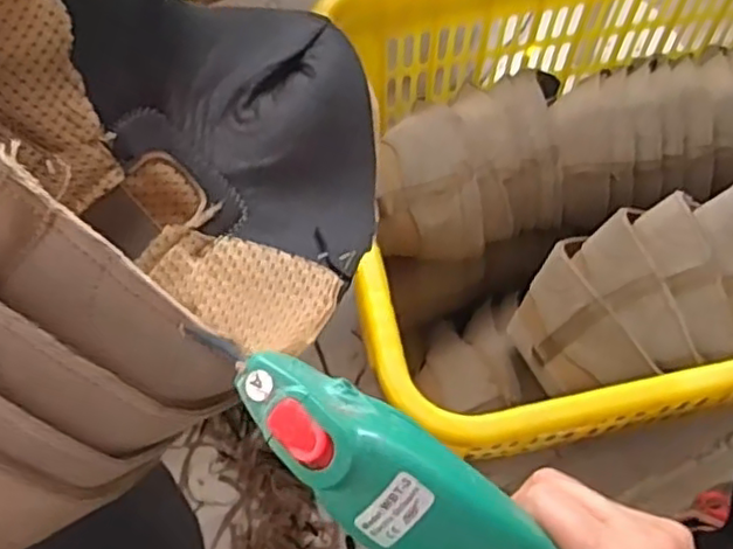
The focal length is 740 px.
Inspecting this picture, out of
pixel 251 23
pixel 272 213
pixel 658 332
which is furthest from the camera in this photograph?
pixel 658 332

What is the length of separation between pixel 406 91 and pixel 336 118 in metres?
0.602

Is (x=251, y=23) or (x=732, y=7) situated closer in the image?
(x=251, y=23)

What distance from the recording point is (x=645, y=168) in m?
0.858

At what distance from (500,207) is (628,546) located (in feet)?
1.984

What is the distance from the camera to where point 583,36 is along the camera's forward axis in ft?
3.140

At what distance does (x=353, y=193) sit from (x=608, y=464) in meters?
0.743

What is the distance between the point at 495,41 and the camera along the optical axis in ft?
3.031

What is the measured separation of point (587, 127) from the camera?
0.842 m

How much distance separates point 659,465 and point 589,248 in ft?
1.119

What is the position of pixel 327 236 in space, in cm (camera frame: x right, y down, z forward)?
(-1.8, -1.7, 34.8)

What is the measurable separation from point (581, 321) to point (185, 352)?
60.9 centimetres

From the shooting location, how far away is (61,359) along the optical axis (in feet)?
0.795

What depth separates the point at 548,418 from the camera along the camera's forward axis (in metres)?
0.579

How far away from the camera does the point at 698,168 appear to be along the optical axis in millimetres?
863

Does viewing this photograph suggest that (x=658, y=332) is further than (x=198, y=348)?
Yes

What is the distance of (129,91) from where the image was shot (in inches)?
13.08

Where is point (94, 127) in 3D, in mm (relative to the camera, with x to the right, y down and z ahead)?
(-115, -61, 316)

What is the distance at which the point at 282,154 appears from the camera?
0.356 metres

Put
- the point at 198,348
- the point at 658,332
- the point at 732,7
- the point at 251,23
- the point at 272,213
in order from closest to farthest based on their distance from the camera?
1. the point at 198,348
2. the point at 272,213
3. the point at 251,23
4. the point at 658,332
5. the point at 732,7

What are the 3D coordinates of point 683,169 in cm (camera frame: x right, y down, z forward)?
(36.4, -11.8, 86.0)

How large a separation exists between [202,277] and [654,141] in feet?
2.214
